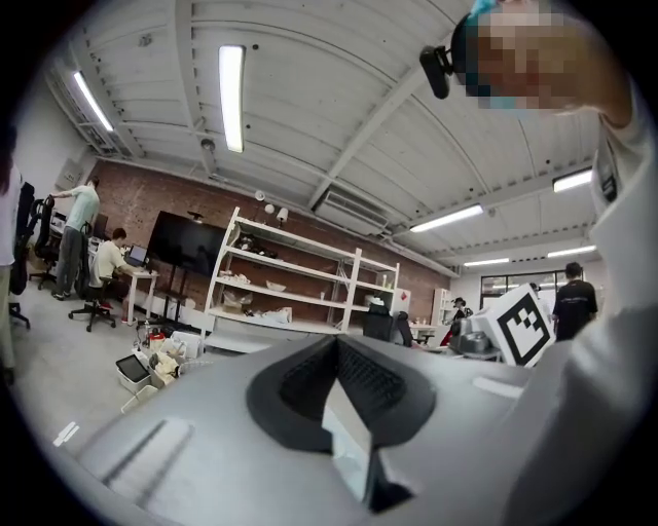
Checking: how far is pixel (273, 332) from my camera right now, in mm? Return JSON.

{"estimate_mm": 2373}

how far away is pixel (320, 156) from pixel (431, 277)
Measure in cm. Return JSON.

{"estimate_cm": 458.4}

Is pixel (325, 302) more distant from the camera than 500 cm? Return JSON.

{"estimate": false}

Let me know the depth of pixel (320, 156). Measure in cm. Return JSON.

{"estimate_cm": 182.3}

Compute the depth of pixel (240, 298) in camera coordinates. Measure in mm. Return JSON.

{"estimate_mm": 1866}

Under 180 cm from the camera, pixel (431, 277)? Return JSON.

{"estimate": false}

